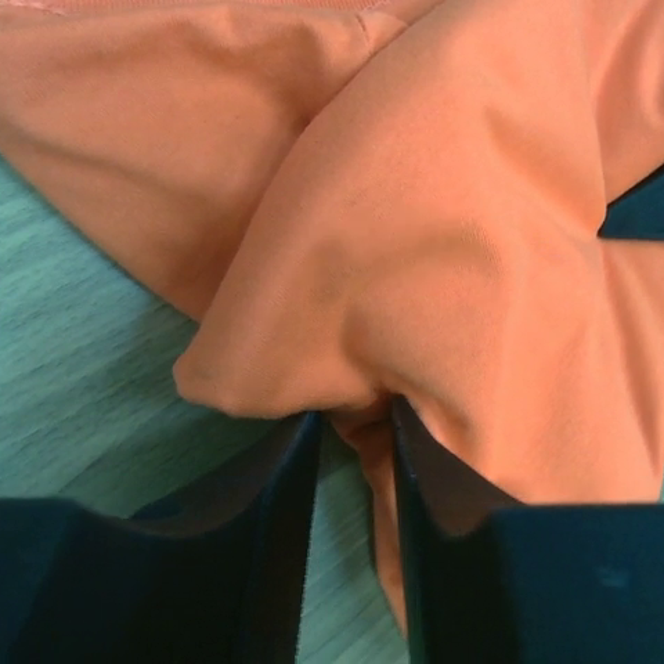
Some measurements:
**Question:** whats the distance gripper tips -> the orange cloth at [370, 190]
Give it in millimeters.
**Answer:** 60 mm

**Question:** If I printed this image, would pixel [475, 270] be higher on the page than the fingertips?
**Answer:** yes

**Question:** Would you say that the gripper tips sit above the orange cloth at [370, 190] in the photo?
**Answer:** no

